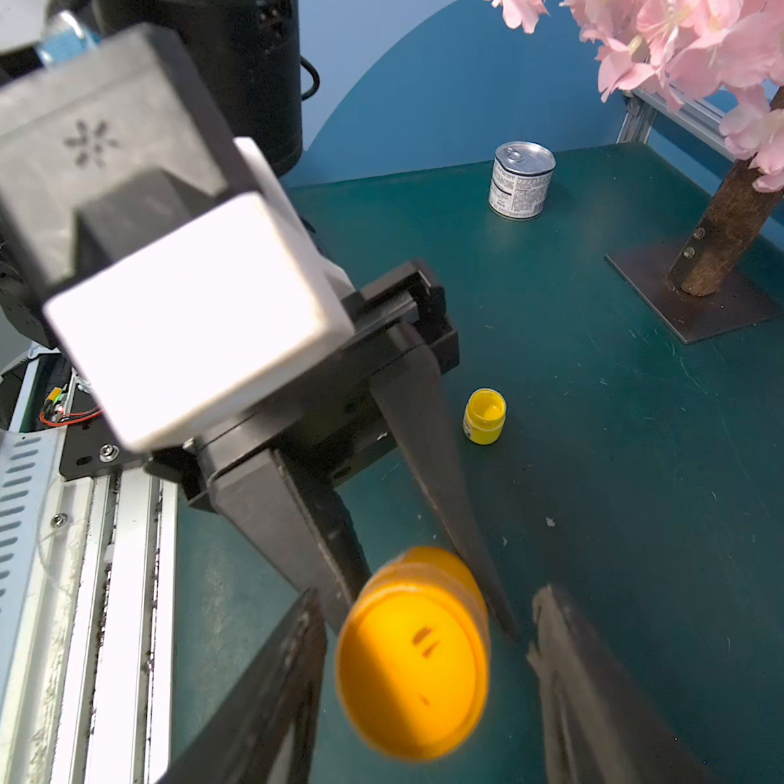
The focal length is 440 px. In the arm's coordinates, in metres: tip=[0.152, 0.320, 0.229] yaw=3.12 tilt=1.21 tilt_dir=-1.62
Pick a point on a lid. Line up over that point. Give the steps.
Lid: at (409, 658)
Where the gripper would land: (424, 619)
Error right in the image ≈ -0.003 m
Error up in the image ≈ -0.007 m
Image right, in the arm's axes = (cos(yaw), sin(yaw)) = (cos(3.12), sin(3.12)) = (-1.000, 0.022)
Image up, in the arm's axes = (-sin(yaw), cos(yaw)) = (-0.022, -1.000)
Move = error right · image right + error up · image up = -0.003 · (-1.000, 0.022) + (-0.007) · (-0.022, -1.000) = (0.003, 0.007) m
Goal = tip + move = (0.152, 0.320) + (0.003, 0.007) = (0.155, 0.327) m
Distance to move = √(0.003² + 0.007²) = 0.008 m
Already lined up (within 0.02 m)? 0.008 < 0.02, so yes
